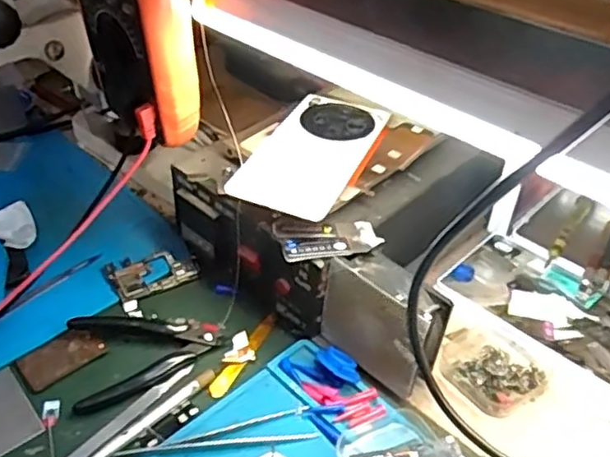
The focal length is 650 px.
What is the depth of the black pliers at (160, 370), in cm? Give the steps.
Opposite edges: (73, 331), (208, 324)
Actual span across the line of sight: about 10.1 cm
Span in pixels = sqrt((208 - 73)^2 + (331 - 324)^2) = 135 px
Depth = focal length * actual span / span in pixels = 650 * 10.1 / 135 = 48.6 cm
